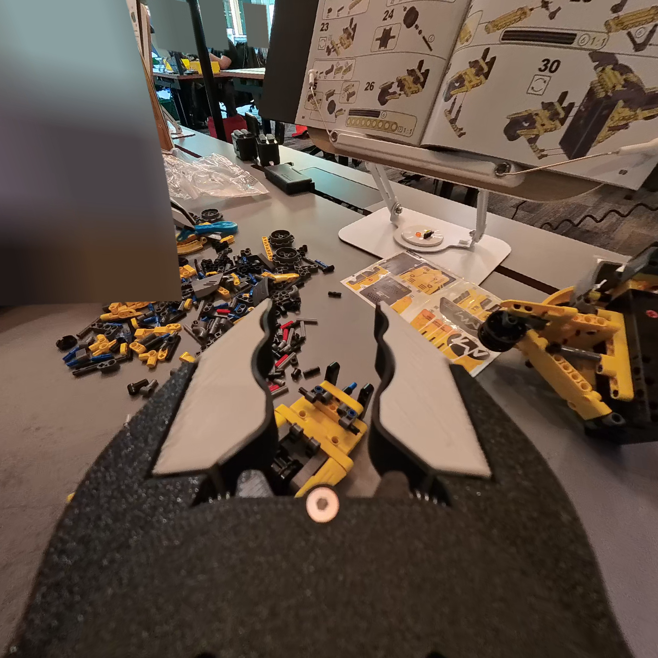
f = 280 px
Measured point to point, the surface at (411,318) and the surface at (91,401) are 12.5 inches apart.
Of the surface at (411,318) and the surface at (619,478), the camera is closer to the surface at (619,478).
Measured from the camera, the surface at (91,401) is 9.4 inches away.
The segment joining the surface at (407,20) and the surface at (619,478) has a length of 16.4 inches.
